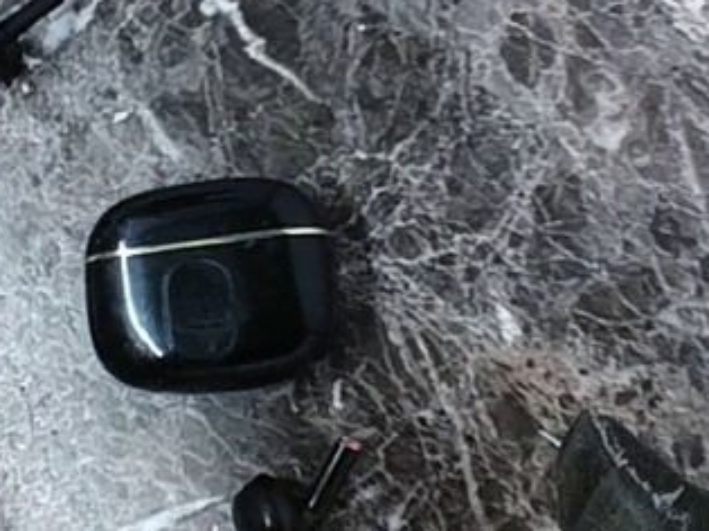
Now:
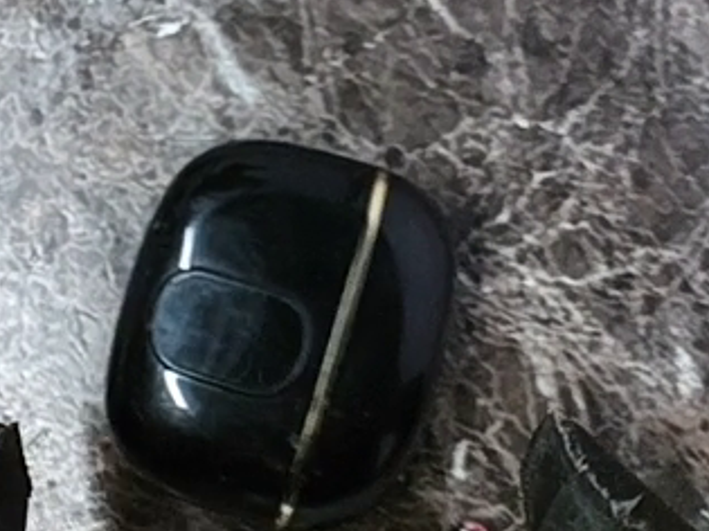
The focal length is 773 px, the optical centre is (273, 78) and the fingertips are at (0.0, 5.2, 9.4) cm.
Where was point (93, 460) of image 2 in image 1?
[82, 412]
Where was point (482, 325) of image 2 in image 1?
[344, 296]
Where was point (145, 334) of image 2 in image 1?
[111, 318]
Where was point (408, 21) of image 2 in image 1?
[278, 96]
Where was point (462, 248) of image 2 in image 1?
[325, 244]
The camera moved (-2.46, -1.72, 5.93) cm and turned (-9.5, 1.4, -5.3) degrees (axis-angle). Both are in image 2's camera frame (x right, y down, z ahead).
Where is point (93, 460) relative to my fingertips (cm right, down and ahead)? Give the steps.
Same point in image 1: (82, 412)
Lens distortion: large, but it has little effect on this depth
Without the rotation = (82, 412) rotated by (9.5, -1.4, 5.3) degrees = (50, 252)
Parallax in y = 252 - 460 = -208 px
Pixels from centre = 252 - 78 = 174 px
Depth = (focal length * move down - pixels from centre * move ahead) / parallax = (773 * (-1.72) - 174 * 5.93) / (-208) = (-1329.56 - 1031.82) / (-208) = -2361.38 / (-208) = 11.4 cm
Right of the camera ~ -2.9 cm
Down from the camera ~ 6.3 cm
Offset = (right, down, depth) - fingertips = (-2.9, 6.3, 11.4) - (0.0, 5.2, 9.4) = (-2.9, 1.1, 2.0) cm
Would the fingertips close on that exact spot? maybe
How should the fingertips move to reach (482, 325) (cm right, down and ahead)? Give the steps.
Same point in image 1: (344, 296)
Lens distortion: large, but it has little effect on this depth
Without the rotation = (344, 296) rotated by (9.5, -1.4, 5.3) degrees = (309, 167)
Parallax in x = 309 - 482 = -173 px
Pixels from centre = 309 - 273 = 36 px
Depth = (focal length * move right - pixels from centre * move ahead) / parallax = (773 * (-2.46) - 36 * 5.93) / (-173) = (-1901.58 - 213.48) / (-173) = -2115.06 / (-173) = 12.2 cm
Right of the camera ~ 3.5 cm
Down from the camera ~ 4.1 cm
Offset = (right, down, depth) - fingertips = (3.5, 4.1, 12.2) - (0.0, 5.2, 9.4) = (3.5, -1.1, 2.8) cm
Would the fingertips close on that exact spot? no
